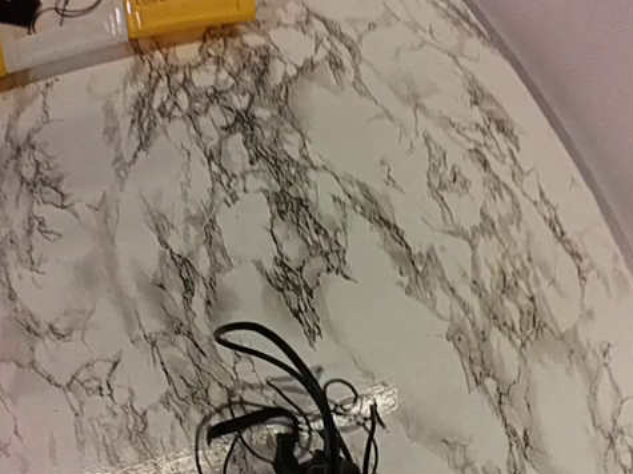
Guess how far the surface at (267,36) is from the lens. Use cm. 42.8 centimeters
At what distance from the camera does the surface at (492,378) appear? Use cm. 31.6 centimeters
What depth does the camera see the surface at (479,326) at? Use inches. 13.1 inches
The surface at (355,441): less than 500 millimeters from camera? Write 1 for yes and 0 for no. 1
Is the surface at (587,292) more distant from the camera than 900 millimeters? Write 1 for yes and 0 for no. 0
